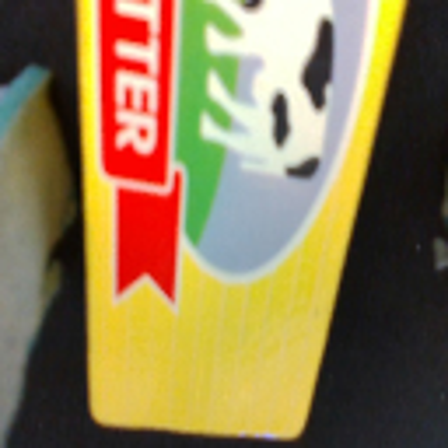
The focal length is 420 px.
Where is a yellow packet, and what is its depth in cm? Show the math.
Location: (229, 145)
Edges: (85, 218), (351, 218)
Apparent size = 351 - 85 = 266 px
Real size ≈ 3.4 cm
Distance from the camera = focal length * real size / apparent size = 420 * 3.4 / 266 = 5.4 cm
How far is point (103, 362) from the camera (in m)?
0.06
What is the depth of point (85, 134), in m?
0.05
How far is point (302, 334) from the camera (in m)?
0.06
